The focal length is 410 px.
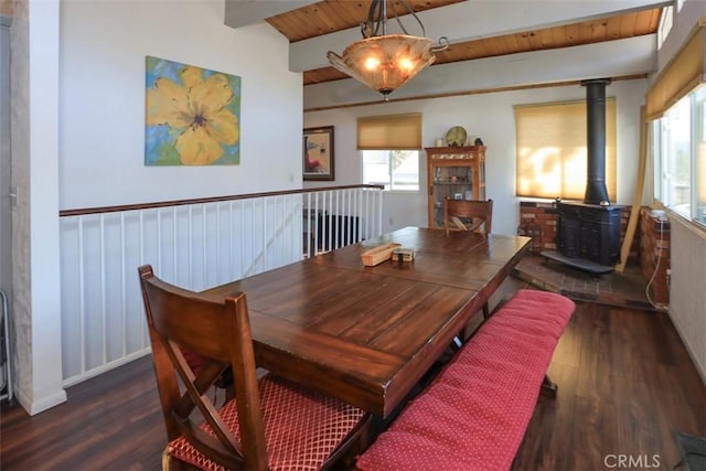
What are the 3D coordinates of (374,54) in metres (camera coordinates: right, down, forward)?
(0.11, -0.95, 2.14)

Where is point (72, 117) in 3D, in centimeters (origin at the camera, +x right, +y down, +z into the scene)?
(-192, -81, 280)

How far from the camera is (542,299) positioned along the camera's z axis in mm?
2357

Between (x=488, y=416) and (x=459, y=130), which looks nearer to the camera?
(x=488, y=416)

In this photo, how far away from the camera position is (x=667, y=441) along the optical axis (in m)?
1.89

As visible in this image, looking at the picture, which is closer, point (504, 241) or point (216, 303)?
point (216, 303)

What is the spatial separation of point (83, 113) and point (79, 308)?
53.5 inches

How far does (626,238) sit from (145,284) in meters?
5.34

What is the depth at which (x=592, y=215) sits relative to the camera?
4688 mm

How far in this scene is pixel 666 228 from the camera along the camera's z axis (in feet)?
12.0

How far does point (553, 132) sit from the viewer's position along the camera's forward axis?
5609 millimetres

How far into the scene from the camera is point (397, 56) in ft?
7.05

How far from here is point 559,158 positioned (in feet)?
18.3

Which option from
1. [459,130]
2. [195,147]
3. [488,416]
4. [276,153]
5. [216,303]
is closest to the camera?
[216,303]

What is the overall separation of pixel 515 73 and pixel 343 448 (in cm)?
498

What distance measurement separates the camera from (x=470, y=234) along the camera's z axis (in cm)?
309

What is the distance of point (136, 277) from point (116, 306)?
26 cm

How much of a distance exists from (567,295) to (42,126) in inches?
172

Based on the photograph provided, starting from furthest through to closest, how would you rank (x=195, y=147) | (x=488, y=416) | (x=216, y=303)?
(x=195, y=147)
(x=488, y=416)
(x=216, y=303)

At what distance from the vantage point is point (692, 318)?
9.05 ft

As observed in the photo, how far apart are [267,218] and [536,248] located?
3.84 metres

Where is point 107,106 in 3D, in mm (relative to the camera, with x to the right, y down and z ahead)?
(-1804, -949, 3006)
